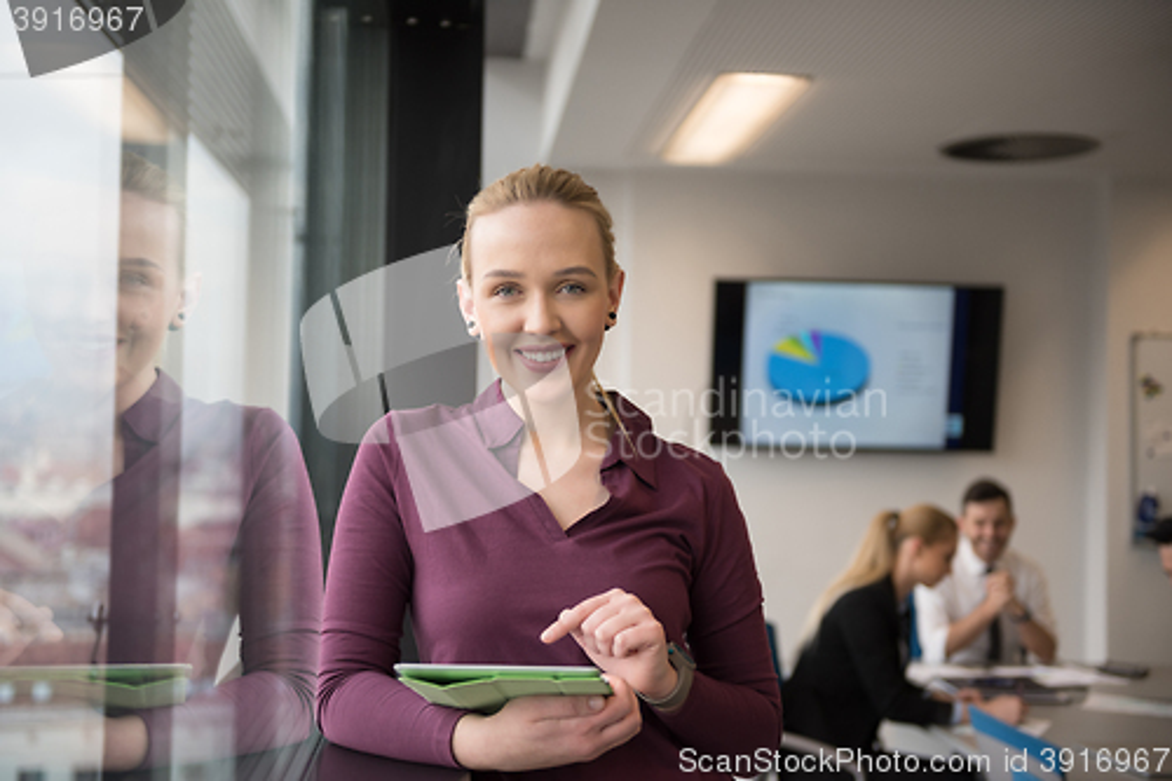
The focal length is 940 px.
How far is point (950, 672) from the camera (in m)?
2.890
